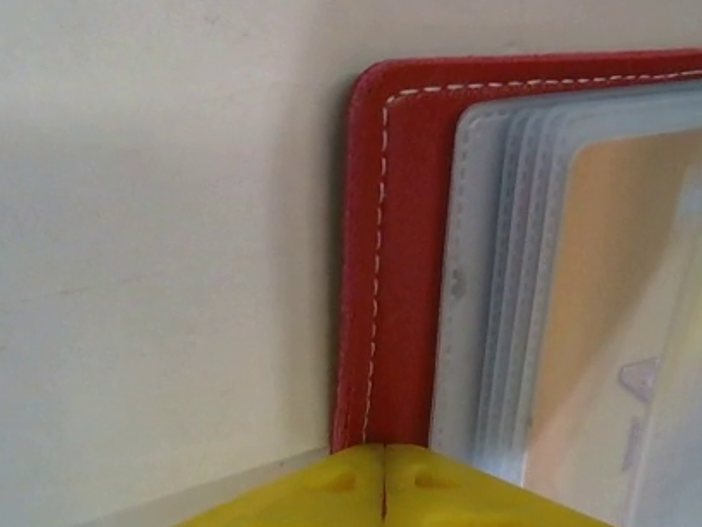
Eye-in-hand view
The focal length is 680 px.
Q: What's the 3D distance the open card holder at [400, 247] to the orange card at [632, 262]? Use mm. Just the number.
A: 37
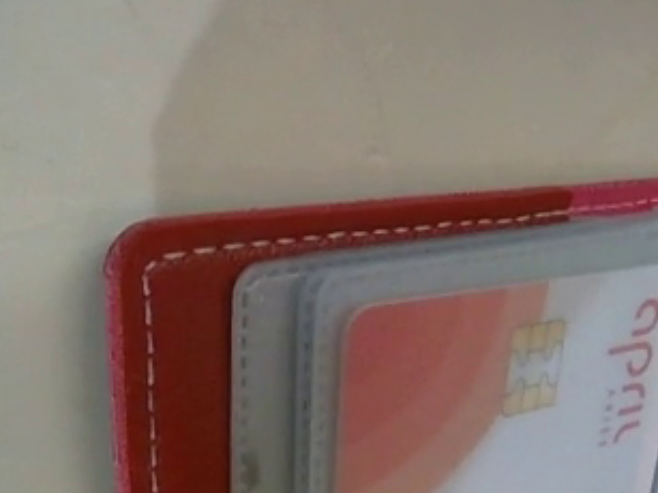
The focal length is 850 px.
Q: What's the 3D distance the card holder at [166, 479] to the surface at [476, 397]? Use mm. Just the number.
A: 36
